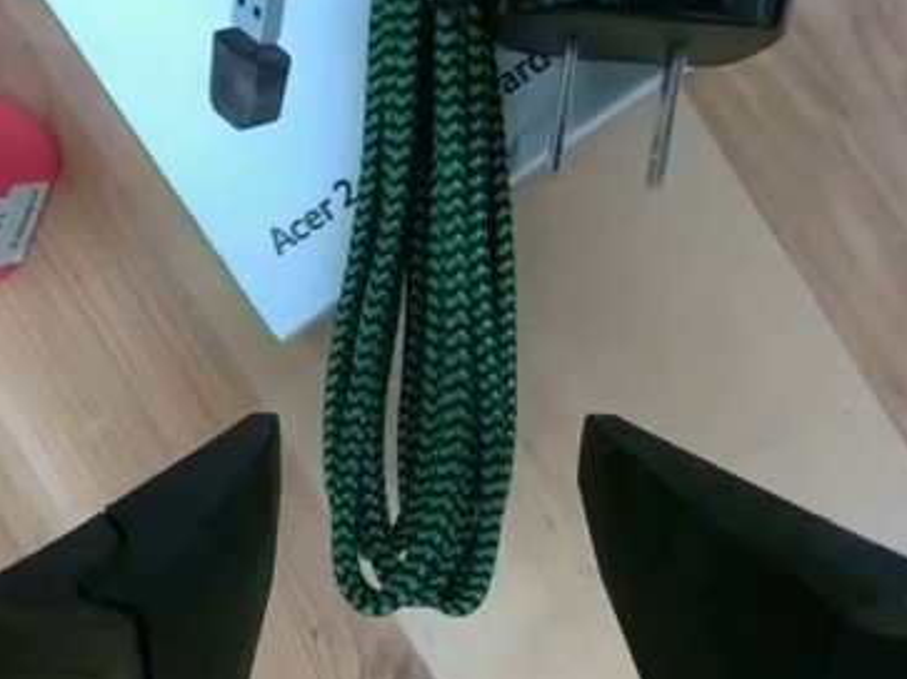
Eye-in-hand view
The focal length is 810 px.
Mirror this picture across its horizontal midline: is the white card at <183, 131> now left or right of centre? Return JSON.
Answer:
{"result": "left"}
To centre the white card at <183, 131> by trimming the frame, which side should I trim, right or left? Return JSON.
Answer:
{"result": "right"}
